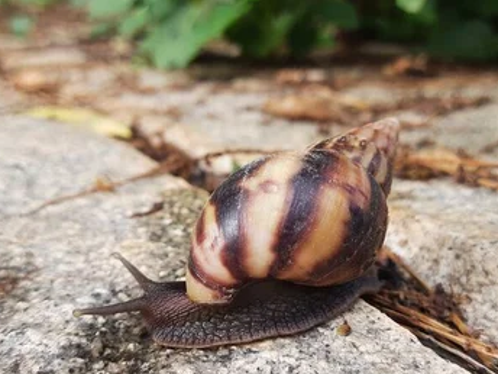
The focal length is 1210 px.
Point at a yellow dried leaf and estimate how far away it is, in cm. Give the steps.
Pixel: (83, 119)
Edges: (29, 109), (132, 132)
Span in pixels = sqrt((132 - 29)^2 + (132 - 109)^2) = 106 px
True span: about 4.3 cm
Depth = focal length * true span / span in pixels = 1210 * 4.3 / 106 = 49.1 cm
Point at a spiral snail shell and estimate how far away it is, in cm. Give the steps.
Pixel: (277, 244)
Edges: (152, 337), (395, 148)
Span in pixels = sqrt((395 - 152)^2 + (337 - 148)^2) = 308 px
True span: about 8.4 cm
Depth = focal length * true span / span in pixels = 1210 * 8.4 / 308 = 33.0 cm
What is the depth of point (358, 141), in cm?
35.2
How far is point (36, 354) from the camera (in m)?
0.311
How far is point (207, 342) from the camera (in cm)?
31.8
